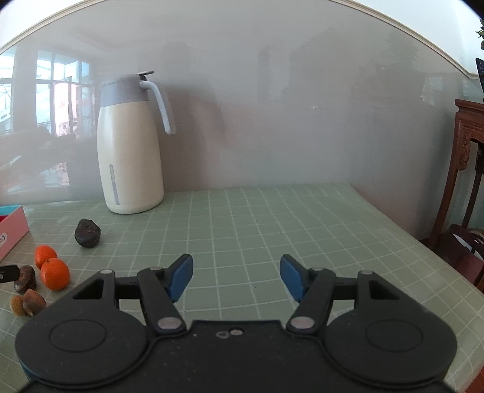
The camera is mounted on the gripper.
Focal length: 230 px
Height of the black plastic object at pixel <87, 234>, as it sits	3.4cm.
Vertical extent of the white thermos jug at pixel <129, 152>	25.2cm.
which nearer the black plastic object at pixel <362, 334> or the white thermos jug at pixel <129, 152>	The black plastic object.
